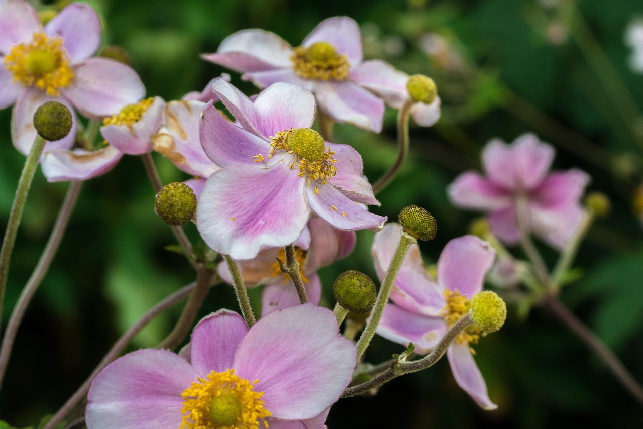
Input: Pick the nearer of the flower center disc at (40,64) and the round green bud at (176,204).
Output: the round green bud
Input: At what distance from the camera does the veined petal at (296,360) appear?
Output: 27.0 centimetres
Input: If I drew a straight line from the round green bud at (176,204) to the veined petal at (296,360), how long would it be?
Output: 5.1 centimetres
Input: Which of the point at (78,32) and the point at (73,164) is at the greater distance from the camera?
Output: the point at (78,32)
Input: the depth at the pink anemone flower at (275,174)?
Output: 29.1 centimetres
Input: Measure the pink anemone flower at (275,174) to the flower center disc at (40,64), straight line.
Output: 11.1 centimetres
